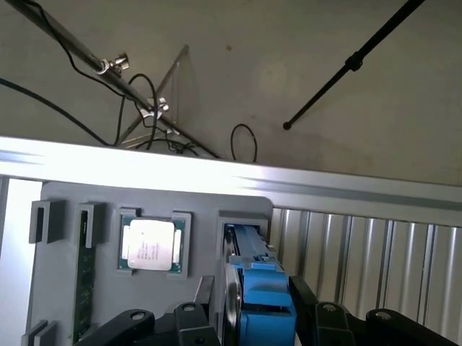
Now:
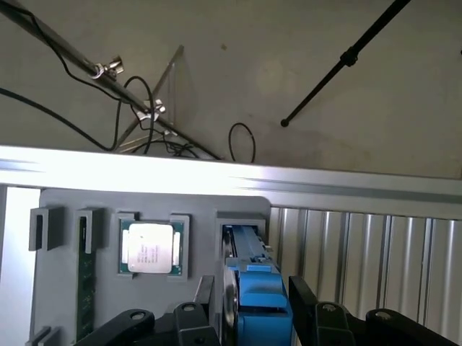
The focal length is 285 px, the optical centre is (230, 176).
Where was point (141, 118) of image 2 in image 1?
[144, 116]
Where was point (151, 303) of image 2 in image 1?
[150, 303]
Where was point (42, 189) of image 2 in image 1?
[44, 182]
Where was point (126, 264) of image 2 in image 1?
[126, 260]
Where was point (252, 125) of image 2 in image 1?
[254, 126]
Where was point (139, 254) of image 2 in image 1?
[140, 250]
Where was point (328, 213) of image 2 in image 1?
[330, 215]
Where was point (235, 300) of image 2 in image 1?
[238, 298]
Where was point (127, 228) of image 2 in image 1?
[128, 224]
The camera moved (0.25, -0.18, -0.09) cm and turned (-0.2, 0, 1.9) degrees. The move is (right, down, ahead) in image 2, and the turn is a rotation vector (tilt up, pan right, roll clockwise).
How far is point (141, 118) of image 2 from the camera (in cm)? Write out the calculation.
Match in image 1: (144, 116)
Lens distortion: small
Corrected for the turn = (144, 116) rotated by (0.2, 0, -1.9) degrees = (142, 118)
Parallax in x = 142 - 141 = 1 px, too small to triangulate
Estimated depth ~ 70.1 cm
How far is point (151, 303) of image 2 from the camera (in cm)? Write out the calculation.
Match in image 1: (150, 303)
Lens distortion: small
Corrected for the turn = (150, 303) rotated by (0.2, 0, -1.9) degrees = (154, 304)
Parallax in x = 154 - 151 = 3 px, too small to triangulate
Estimated depth ~ 25.4 cm
